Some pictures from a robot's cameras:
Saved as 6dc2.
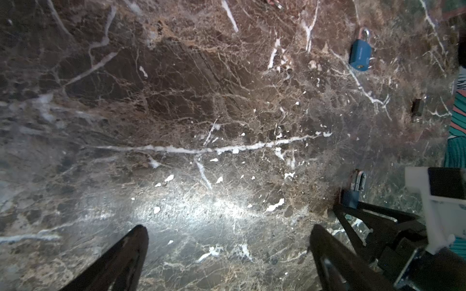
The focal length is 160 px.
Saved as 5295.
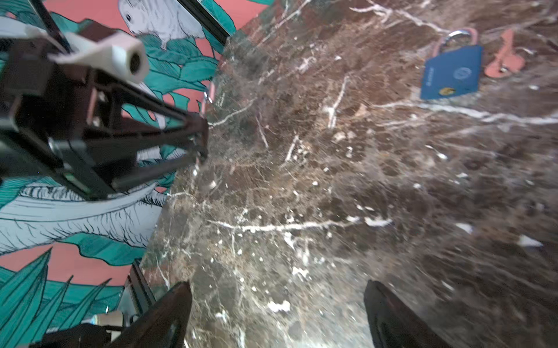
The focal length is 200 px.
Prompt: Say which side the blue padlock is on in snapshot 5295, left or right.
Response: right

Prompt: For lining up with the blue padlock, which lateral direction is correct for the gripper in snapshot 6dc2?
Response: right

